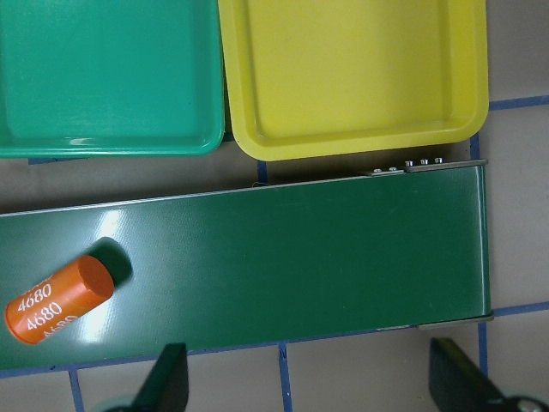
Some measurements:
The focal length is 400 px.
Operator: Of the two, the point at (220, 204) and the point at (468, 141), which is closest to the camera? Answer in JSON.
Robot: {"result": "point at (220, 204)"}
Operator: Where along the depth axis is the point at (377, 299), counting from the camera in m? Answer in JSON.
Robot: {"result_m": 0.391}
Operator: Looking at this photo, what's the depth of the point at (101, 198) in m? Answer in JSON.
Robot: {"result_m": 0.438}
Operator: Please report the distance between the lens and the point at (383, 265). In m, please. Answer in JSON.
Robot: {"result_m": 0.387}
Operator: Estimate the distance from the camera to the point at (332, 321). In m, please. Answer in JSON.
Robot: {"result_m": 0.392}
Operator: Give me the range from the camera to the point at (2, 123). In m, please. Answer in JSON.
Robot: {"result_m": 0.414}
